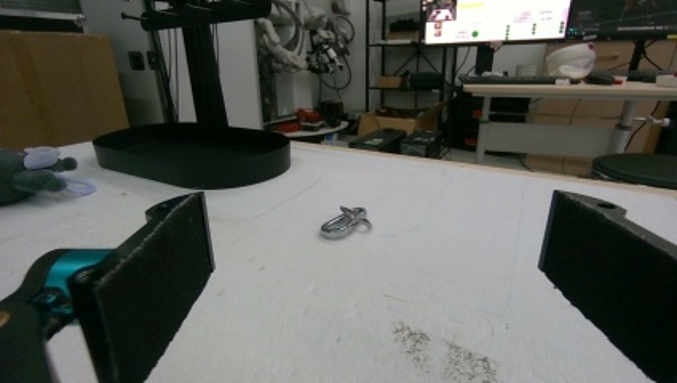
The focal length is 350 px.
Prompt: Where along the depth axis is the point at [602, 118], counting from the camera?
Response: 1599 mm

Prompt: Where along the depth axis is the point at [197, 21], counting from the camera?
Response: 440 mm

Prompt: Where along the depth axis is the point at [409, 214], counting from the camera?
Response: 302 mm

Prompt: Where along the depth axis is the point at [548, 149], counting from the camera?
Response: 1664 mm

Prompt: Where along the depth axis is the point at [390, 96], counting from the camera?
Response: 3338 mm

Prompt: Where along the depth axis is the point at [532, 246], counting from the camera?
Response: 247 mm

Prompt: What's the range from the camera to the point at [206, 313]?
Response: 192 mm

